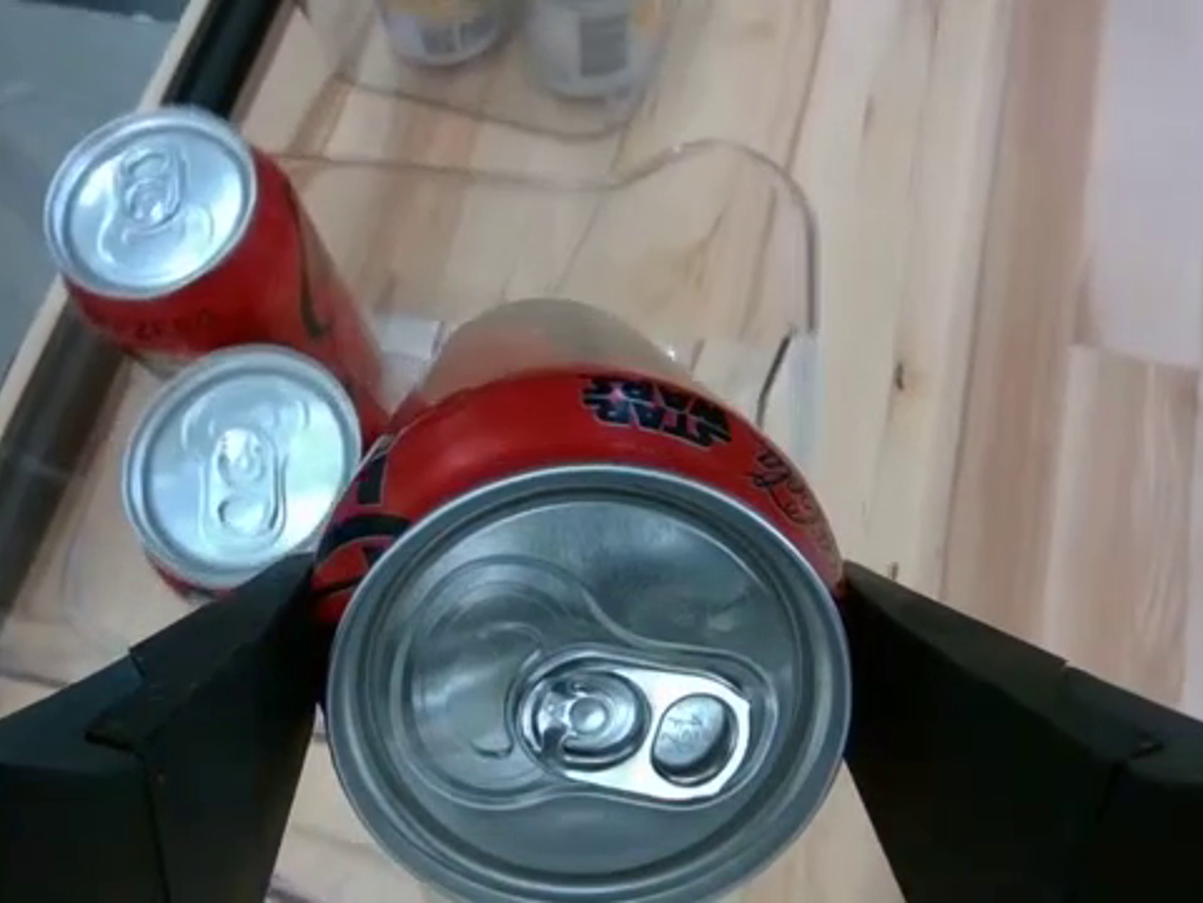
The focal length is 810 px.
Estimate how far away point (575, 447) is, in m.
0.082
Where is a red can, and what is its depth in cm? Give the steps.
Position in the image: (186, 249)
Edge pixels: (120, 344), (319, 238)
Size in pixels = √((319 − 120)² + (344 − 238)²) = 225 px
Physical size ≈ 5.9 cm
Depth = focal length × physical size ÷ size in pixels = 810 × 5.9 ÷ 225 = 21.2 cm
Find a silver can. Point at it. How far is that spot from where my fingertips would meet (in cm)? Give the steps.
Where the fingertips would meet: pixel (574, 601), depth ≈ 11.0 cm
Silver can: pixel (587, 698), depth ≈ 8.2 cm
Ahead = object depth − fingertip depth = 8.2 − 11.0 = -2.8 cm
Right of the fingertips ≈ -0.1 cm
Down from the fingertips ≈ 0.5 cm
Distance = √(ahead² + right² + down²) = √((-2.8)² + (-0.1)² + 0.5²) = 2.8 cm
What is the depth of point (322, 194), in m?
0.349
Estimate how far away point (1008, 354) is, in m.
0.302
